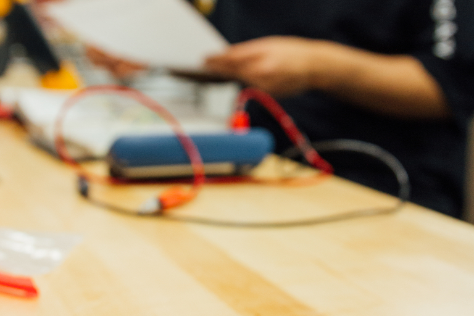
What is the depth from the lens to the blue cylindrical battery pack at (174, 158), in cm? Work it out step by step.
Edge pixels: (107, 159), (273, 149)
Actual size across the line of sight: about 23.3 cm
Size in the image = sqrt((273 - 107)^2 + (159 - 149)^2) = 166 px
Focal length: about 710 px
Depth = focal length * actual size / size in the image = 710 * 23.3 / 166 = 99.7 cm
